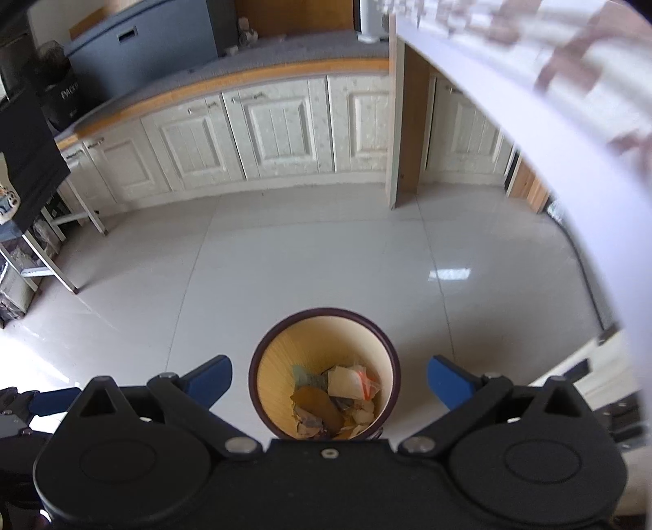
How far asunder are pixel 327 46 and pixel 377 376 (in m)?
0.990

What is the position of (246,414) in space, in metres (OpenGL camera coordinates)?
(-0.206, -0.310, -0.655)

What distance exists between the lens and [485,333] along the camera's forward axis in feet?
2.383

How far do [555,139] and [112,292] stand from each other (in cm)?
123.6

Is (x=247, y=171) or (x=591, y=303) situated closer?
(x=591, y=303)

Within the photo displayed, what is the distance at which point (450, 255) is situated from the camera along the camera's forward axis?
2.897 feet

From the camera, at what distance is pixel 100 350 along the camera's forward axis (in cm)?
77.1

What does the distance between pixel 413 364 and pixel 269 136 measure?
0.844 m

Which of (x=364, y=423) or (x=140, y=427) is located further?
(x=364, y=423)

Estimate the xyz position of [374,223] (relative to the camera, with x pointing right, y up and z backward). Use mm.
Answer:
(138, 198, -986)

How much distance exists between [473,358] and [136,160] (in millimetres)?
1358

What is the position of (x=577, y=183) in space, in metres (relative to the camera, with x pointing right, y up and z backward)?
(0.130, 0.053, -0.116)

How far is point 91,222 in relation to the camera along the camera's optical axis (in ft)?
3.944

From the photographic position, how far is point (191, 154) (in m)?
0.975

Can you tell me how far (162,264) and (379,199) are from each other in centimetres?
81.3

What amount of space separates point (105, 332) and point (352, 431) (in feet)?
2.822

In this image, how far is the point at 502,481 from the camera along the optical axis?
0.041 meters

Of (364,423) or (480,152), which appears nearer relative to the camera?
(364,423)

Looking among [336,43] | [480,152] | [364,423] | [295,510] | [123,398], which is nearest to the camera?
[295,510]

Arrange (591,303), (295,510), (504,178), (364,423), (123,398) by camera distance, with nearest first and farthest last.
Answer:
(295,510), (123,398), (364,423), (591,303), (504,178)

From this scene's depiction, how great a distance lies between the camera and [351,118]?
0.886 m

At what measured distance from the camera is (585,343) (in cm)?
65.9

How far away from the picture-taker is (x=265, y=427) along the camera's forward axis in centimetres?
63.3
